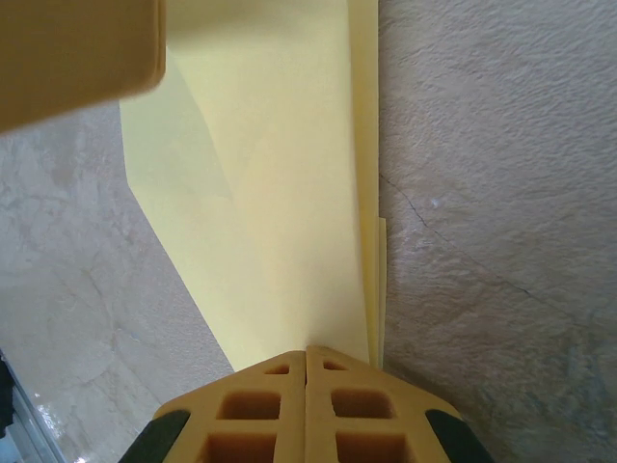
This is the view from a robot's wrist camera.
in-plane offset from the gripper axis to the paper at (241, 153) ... left by 2 cm; up by 5 cm
